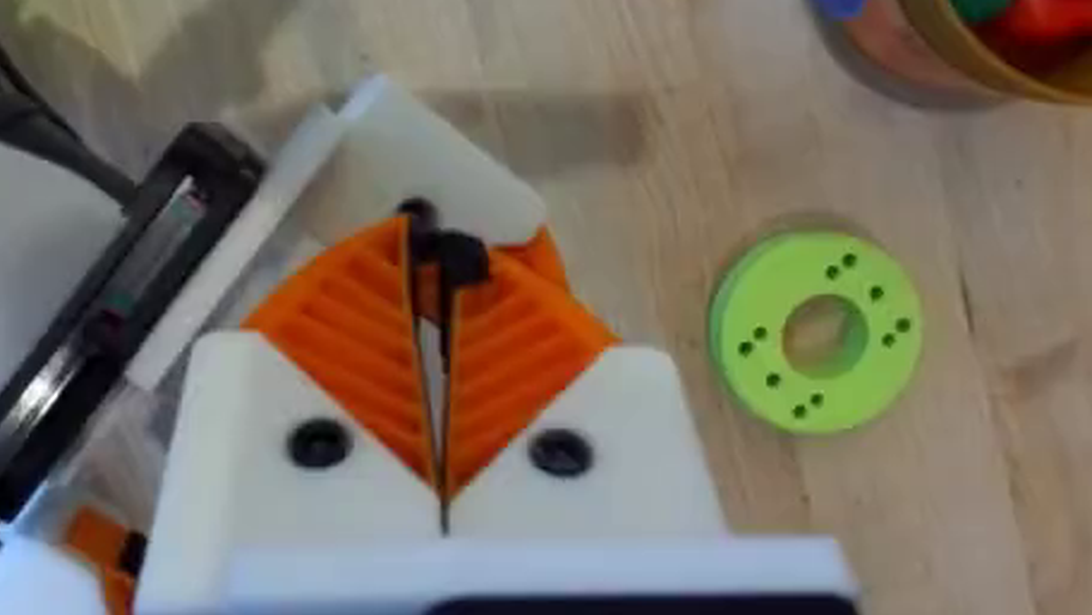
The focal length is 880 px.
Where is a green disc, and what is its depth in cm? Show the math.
Position in the image: (824, 396)
Edges: (710, 332), (920, 332)
Size in the image = 920 - 710 = 210 px
Physical size ~ 9.0 cm
Distance from the camera = focal length * physical size / size in the image = 880 * 9.0 / 210 = 37.7 cm
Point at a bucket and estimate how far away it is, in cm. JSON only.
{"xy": [882, 3], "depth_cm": 31.3}
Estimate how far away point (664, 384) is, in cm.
15.5
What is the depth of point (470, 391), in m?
0.160
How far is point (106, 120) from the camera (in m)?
0.370
